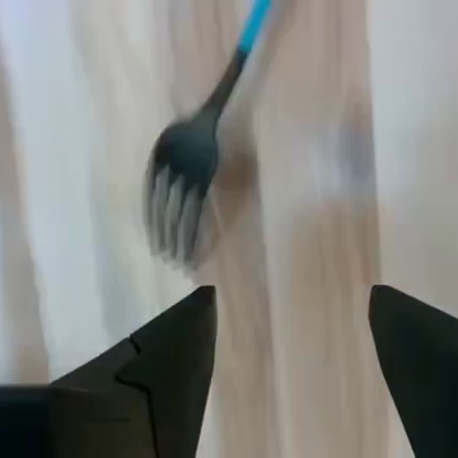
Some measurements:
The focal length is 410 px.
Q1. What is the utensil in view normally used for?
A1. Picking up and eating food

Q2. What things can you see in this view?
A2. A dark fork with a blue handle, a light wood-grain surface and two black gripper fingers are in view.

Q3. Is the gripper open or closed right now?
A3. It's open

Q4. Give me the depth of the fork at (x=185, y=172).
A4. 0.16 m

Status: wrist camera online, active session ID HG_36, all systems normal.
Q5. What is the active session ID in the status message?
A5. The active session ID is HG_36.

Q6. Gripper needs to face the fork at (x=185, y=172). What's the shift across and up/down?
A6. left 0.04 m, up 0.02 m

